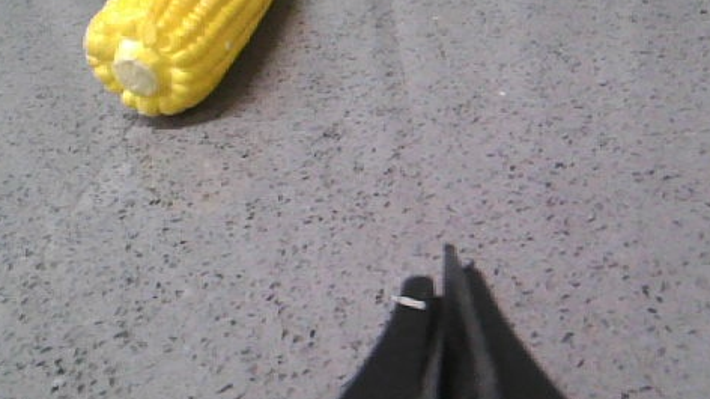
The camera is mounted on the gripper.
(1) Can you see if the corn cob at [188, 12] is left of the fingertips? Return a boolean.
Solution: True
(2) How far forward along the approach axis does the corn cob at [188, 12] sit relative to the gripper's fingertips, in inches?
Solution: 7.3 inches ahead.
